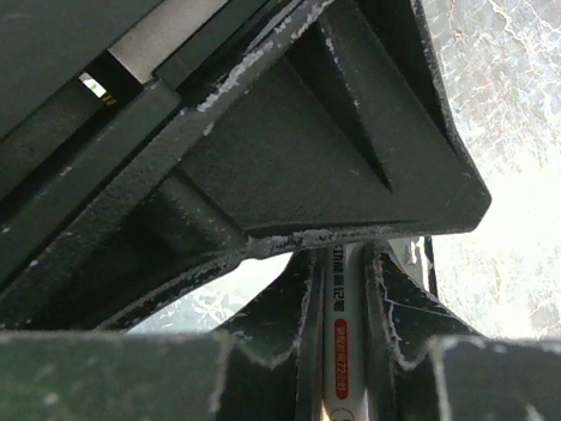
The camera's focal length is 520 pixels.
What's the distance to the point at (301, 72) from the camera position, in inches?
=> 3.9 inches.
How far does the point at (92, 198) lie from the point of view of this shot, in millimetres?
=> 72 millimetres.
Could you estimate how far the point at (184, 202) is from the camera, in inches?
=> 3.3 inches.
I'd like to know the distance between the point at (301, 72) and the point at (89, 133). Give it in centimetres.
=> 4.3 centimetres.
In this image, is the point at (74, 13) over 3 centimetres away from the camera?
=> Yes.
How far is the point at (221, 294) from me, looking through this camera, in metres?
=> 0.532 metres.
